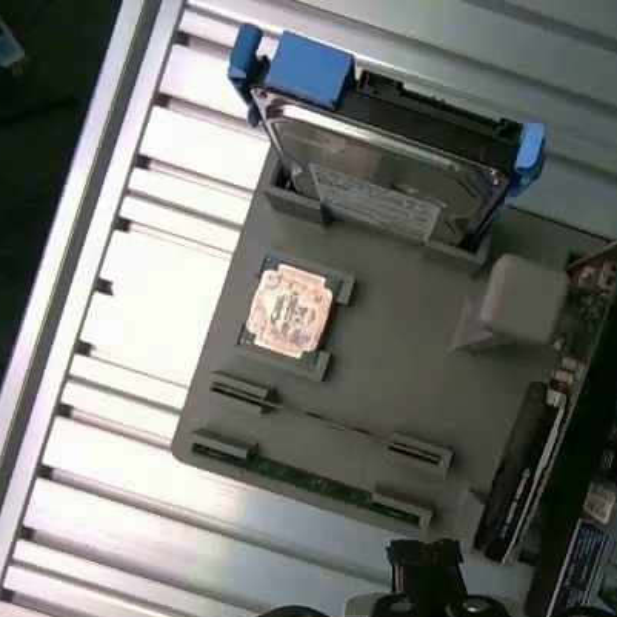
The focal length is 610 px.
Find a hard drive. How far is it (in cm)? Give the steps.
Pixel: (396, 160)
Opposite edges: (242, 97), (512, 198)
Size in pixels = √((512 − 242)² + (198 − 97)²) = 288 px
True size ≈ 11.2 cm
Depth = focal length × true size ÷ size in pixels = 610 × 11.2 ÷ 288 = 23.7 cm
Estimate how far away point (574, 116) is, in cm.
37.5
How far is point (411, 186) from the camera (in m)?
0.255
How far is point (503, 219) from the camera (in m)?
0.366
